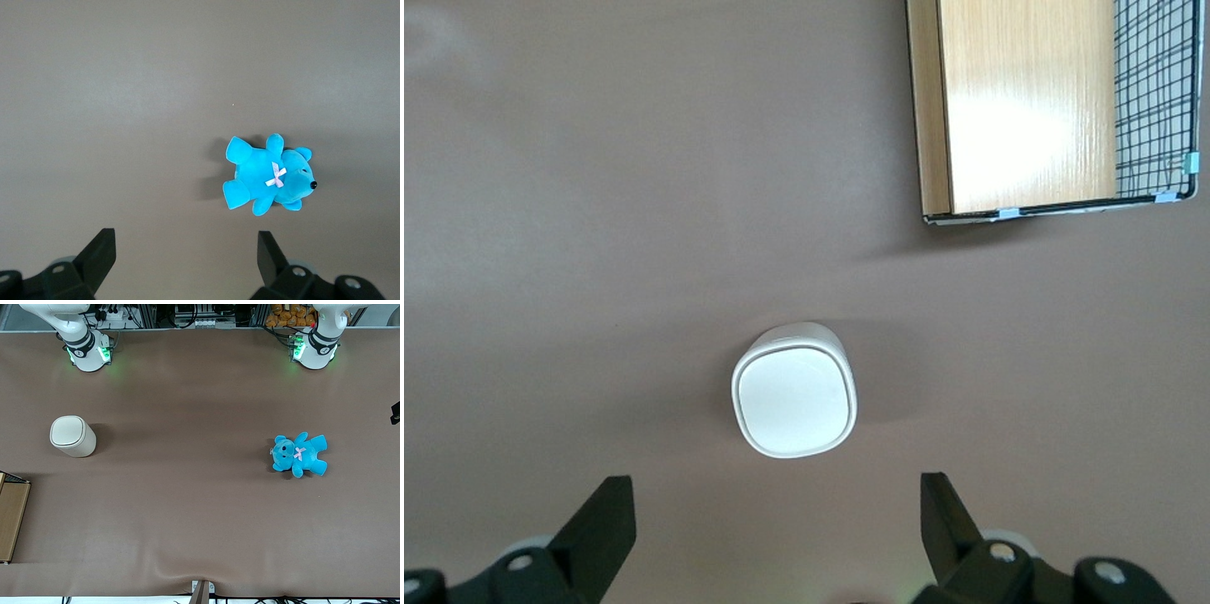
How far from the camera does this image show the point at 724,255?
2.103ft

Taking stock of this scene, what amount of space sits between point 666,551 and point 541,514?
0.629ft

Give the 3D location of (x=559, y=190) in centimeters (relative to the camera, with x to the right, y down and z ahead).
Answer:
(-33.3, -14.8, 63.5)

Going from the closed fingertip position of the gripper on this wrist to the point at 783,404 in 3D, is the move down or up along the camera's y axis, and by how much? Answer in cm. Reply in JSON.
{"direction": "down", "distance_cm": 5.8}

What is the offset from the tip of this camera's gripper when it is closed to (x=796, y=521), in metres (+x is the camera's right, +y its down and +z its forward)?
(-0.014, 0.263, 0.543)

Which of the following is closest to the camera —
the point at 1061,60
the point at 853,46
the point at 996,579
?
the point at 996,579

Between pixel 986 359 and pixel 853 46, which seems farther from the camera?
pixel 986 359

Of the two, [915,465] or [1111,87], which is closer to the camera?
[1111,87]

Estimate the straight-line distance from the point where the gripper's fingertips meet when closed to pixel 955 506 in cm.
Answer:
5.9

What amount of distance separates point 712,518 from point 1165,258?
0.714 metres

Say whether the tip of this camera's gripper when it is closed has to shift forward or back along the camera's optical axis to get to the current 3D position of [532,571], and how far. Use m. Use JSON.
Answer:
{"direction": "back", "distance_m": 0.063}

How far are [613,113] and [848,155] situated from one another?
0.306 m

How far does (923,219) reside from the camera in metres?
0.624

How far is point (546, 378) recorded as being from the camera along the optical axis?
67.6cm

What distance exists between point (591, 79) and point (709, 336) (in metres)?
0.362

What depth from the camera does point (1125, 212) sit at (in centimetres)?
61.7

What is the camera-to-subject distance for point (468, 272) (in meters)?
0.656

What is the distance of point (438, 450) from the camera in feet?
2.289

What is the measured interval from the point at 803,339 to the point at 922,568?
0.422 metres

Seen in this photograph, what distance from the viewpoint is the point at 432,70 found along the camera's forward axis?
61.6 cm

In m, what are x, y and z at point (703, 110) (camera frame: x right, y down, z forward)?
(-0.139, -0.245, 0.614)

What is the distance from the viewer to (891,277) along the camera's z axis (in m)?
0.638

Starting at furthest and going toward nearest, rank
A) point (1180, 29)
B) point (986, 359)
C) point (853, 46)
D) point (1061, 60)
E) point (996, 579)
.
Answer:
1. point (986, 359)
2. point (853, 46)
3. point (1061, 60)
4. point (1180, 29)
5. point (996, 579)

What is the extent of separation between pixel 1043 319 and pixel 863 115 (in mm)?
354

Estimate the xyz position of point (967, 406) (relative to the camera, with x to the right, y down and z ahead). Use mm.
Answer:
(212, 143, 663)

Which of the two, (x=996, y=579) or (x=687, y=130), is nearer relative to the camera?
(x=996, y=579)

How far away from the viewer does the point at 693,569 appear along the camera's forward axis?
2.345ft
